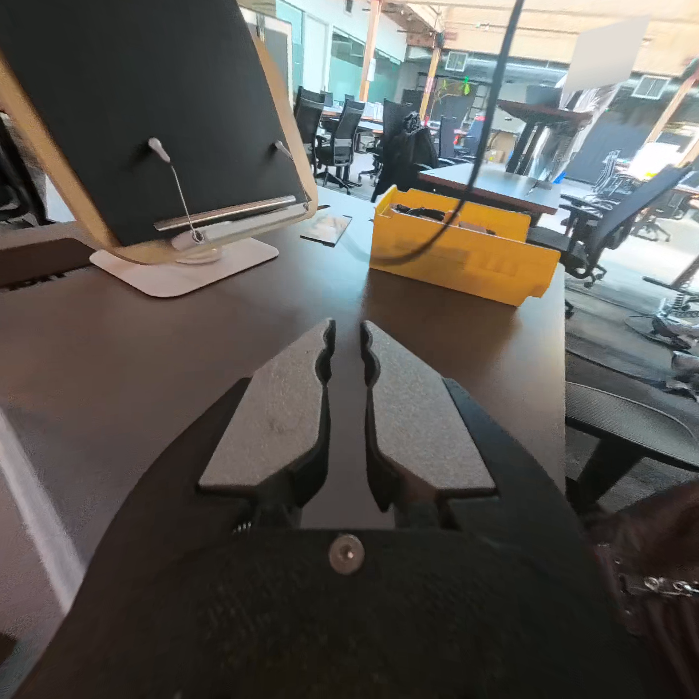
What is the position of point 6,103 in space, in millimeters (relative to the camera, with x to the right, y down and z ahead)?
(-242, -174, 207)

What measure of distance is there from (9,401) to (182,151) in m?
0.27

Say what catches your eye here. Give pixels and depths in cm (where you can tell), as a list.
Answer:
- table [264, 321]: 36.1 cm
- bin [465, 253]: 45.6 cm
- cable [489, 114]
- stand [151, 151]: 28.0 cm
- flat card [326, 229]: 63.6 cm

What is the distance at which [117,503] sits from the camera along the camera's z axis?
19.0 centimetres

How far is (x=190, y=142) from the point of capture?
12.25 inches

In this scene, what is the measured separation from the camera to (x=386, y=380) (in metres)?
0.10

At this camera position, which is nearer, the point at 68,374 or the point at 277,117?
the point at 68,374

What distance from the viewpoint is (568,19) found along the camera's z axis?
463.4 cm

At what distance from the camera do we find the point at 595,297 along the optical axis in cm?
258.8

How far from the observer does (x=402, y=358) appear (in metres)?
0.10

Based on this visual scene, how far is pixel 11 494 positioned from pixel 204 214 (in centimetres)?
27.9

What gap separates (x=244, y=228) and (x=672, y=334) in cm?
298.3

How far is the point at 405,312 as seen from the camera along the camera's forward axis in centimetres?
42.8

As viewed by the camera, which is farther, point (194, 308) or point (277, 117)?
point (277, 117)

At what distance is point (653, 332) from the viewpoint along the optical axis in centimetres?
221.2

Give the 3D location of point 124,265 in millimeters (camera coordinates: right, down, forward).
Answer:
(-307, -114, 400)

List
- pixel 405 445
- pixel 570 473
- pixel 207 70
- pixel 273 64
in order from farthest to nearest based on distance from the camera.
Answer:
pixel 570 473
pixel 273 64
pixel 207 70
pixel 405 445

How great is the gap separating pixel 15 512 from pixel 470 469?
0.27 meters
